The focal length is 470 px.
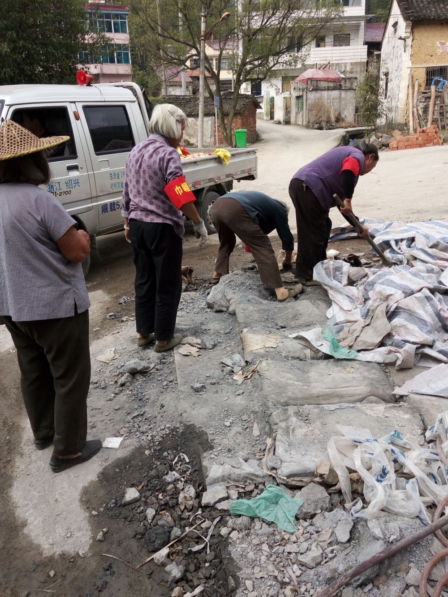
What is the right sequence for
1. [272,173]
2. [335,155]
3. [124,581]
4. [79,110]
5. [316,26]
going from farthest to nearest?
[316,26], [272,173], [79,110], [335,155], [124,581]

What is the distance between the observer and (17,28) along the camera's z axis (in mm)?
9695

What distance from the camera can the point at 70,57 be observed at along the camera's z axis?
34.9 ft

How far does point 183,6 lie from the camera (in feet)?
63.4

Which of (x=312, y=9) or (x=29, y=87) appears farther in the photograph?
(x=312, y=9)

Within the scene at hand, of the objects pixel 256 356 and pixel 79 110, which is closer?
pixel 256 356

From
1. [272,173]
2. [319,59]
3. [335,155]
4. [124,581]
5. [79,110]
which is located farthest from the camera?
[319,59]

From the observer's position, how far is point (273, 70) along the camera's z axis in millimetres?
21312

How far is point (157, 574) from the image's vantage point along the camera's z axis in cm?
214

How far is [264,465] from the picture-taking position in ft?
8.25

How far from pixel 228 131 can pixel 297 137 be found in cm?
401

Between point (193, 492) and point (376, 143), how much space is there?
17563mm

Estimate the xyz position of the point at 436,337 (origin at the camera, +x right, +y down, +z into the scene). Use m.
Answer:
(1.56, 0.28, 3.49)

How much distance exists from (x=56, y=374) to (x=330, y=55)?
40999 mm

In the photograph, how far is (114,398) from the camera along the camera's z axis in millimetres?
3469

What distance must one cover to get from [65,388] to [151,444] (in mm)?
695

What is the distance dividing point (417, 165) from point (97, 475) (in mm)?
12284

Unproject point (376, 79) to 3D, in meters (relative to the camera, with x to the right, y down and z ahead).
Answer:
(6.56, -9.39, 20.31)

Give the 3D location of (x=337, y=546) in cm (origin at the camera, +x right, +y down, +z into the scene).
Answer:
(49, 106, 203)

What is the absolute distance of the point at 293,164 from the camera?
16.0 metres

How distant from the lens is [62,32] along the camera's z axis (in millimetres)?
10422

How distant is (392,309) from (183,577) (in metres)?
2.51

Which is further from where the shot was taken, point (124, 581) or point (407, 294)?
point (407, 294)
